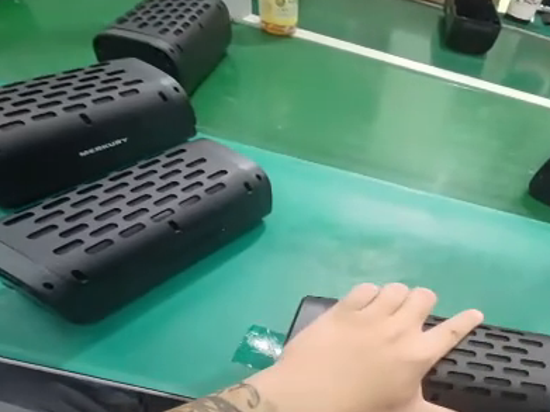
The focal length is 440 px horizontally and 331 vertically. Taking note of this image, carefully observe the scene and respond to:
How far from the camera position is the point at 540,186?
0.548 meters

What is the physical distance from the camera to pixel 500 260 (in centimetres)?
46.2

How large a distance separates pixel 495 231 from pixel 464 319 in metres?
0.253

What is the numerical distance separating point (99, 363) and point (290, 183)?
1.009 ft

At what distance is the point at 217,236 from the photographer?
455 millimetres

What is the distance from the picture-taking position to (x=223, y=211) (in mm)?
424

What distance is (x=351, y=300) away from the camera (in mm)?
282

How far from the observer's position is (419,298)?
28.1 centimetres

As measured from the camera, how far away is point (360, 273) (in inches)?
17.87

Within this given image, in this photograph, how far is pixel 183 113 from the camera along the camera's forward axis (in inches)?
22.27

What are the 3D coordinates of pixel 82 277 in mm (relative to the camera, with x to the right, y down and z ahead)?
(-132, 70, 353)

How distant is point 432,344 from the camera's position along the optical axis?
251 millimetres

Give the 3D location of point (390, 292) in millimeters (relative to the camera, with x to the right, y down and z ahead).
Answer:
(76, 75, 285)

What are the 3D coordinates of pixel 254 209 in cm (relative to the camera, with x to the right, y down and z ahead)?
(-1.8, 0.7, 46.8)
